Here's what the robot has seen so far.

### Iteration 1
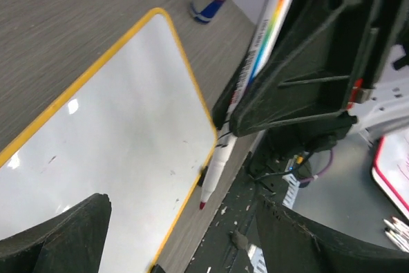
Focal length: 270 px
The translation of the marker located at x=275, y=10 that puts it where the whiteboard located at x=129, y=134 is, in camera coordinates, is 10.4 centimeters left, 4.8 centimeters down and 13.4 centimeters forward.

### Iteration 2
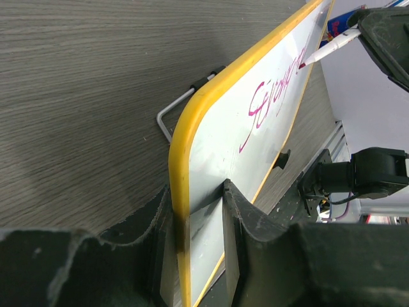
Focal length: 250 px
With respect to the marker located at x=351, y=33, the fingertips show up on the left side of the frame.
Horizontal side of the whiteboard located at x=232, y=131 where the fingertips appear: left
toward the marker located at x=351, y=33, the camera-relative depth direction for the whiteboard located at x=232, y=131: farther
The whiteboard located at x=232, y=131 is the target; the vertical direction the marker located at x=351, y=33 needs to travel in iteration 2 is down.
